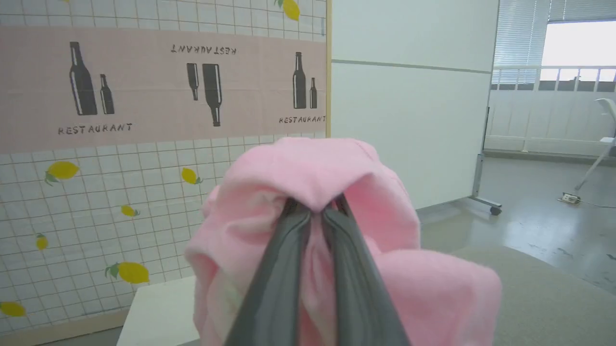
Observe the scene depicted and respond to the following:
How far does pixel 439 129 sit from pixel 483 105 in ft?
1.178

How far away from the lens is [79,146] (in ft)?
1.998

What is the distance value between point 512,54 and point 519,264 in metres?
3.360

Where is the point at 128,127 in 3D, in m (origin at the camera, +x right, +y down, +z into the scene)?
(-0.482, -0.101, 0.641)

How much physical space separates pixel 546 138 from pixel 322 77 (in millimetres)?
3347

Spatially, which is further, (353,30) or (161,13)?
(353,30)

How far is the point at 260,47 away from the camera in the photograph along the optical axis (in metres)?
0.720

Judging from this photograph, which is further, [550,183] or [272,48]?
[550,183]

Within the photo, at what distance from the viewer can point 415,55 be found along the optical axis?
3.774 ft

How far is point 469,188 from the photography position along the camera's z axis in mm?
1543

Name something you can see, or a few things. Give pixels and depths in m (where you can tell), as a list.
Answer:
- pink garment (308, 177)
- white partition (409, 96): 1.179 m

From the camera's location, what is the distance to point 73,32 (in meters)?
0.548

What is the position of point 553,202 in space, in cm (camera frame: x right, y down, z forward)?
(183.2, 28.3, 163.8)

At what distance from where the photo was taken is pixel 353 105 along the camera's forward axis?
107.5 centimetres

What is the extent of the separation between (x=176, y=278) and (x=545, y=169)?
3327 millimetres

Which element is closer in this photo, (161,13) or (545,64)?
(161,13)

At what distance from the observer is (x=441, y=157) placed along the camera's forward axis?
1.365 metres

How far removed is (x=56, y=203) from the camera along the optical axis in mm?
617
